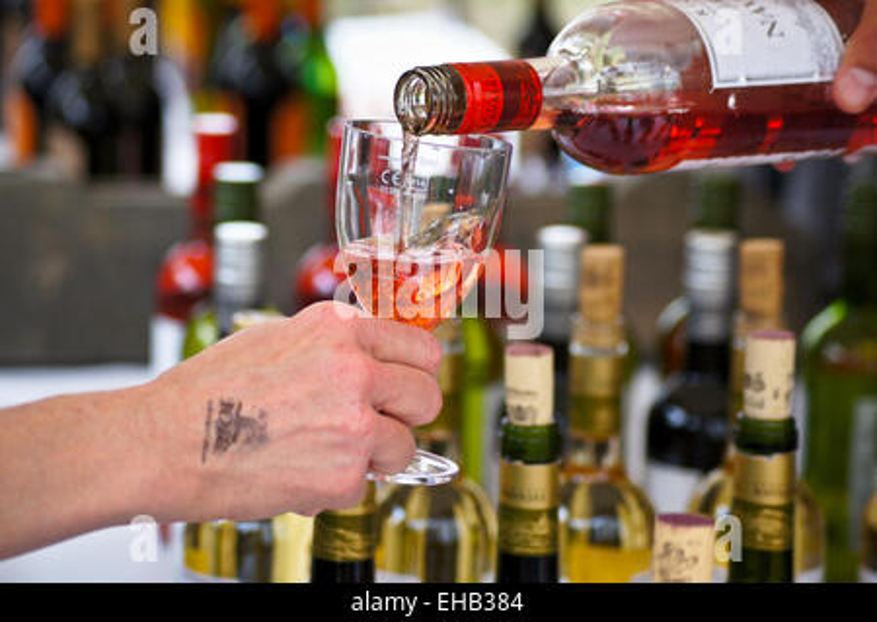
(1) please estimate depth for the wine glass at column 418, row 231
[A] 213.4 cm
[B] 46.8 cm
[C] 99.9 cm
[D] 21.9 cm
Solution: C
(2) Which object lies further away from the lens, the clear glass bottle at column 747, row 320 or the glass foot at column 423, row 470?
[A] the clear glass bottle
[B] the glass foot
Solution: A
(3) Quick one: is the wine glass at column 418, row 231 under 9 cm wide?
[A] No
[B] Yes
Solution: B
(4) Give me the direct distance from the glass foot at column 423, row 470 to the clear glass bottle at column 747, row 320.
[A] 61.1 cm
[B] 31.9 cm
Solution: B
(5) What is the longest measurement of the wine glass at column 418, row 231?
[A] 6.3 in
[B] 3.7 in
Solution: A
